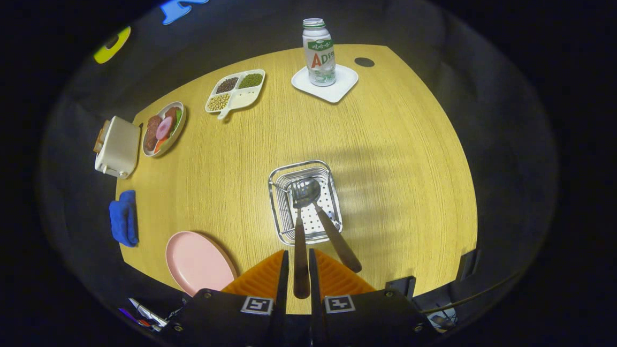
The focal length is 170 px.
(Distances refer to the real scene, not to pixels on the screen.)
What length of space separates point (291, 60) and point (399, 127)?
0.369 m

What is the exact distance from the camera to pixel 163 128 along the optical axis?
0.354 metres

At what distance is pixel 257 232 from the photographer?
0.913 ft

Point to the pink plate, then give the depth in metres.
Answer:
[197, 262], 0.266 metres

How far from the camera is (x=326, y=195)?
273mm

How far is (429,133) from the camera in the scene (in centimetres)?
28.1

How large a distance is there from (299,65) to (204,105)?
29.7 cm

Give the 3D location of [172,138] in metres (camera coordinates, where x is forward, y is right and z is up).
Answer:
(0.337, -0.355, 0.110)

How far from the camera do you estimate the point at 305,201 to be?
0.872 ft

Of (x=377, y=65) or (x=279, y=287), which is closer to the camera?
(x=279, y=287)

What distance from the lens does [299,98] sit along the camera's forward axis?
0.343 meters

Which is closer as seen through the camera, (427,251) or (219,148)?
(427,251)

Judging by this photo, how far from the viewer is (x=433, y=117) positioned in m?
0.288

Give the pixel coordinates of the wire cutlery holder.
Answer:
[328, 171]

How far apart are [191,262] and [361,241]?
0.363m

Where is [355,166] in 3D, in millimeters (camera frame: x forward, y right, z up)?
(286, 79, 14)

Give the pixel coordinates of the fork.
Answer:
[301,258]

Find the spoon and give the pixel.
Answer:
[302,235]

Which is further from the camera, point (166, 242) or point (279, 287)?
point (166, 242)

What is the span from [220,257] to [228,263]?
0.029m

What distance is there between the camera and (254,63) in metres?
0.416
